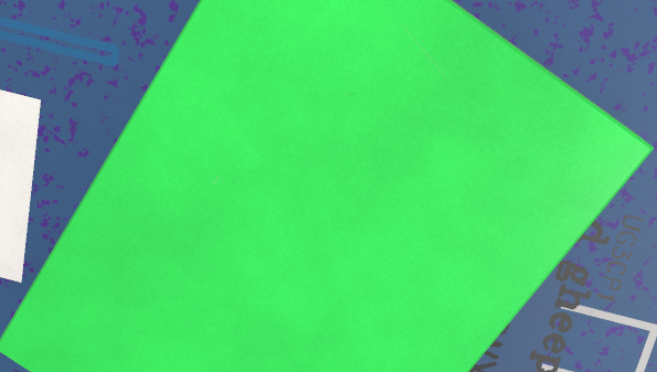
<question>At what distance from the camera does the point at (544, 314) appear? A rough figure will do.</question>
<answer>240mm</answer>
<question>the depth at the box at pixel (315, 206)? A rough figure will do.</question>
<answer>219mm</answer>
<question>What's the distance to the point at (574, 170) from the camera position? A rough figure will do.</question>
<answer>204mm</answer>
